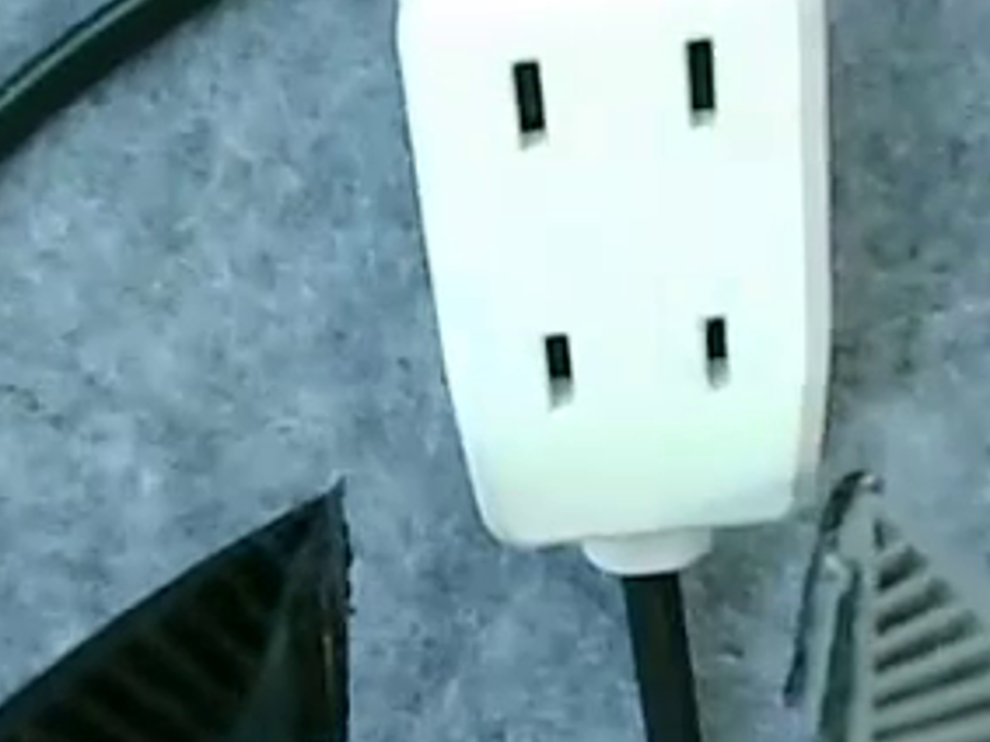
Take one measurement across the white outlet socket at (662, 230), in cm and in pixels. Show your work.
Actual size: about 2.9 cm
Edges: (428, 262), (831, 208)
Size in pixels = sqrt((831 - 428)^2 + (262 - 208)^2) = 407 px
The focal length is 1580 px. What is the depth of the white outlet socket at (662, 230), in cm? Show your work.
Depth = focal length * actual size / size in pixels = 1580 * 2.9 / 407 = 11.3 cm
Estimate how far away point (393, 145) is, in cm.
13.1
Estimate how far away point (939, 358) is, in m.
0.14
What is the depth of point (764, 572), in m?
0.15
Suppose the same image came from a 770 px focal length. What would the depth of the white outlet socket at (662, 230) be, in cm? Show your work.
Depth = focal length * actual size / size in pixels = 770 * 2.9 / 407 = 5.5 cm
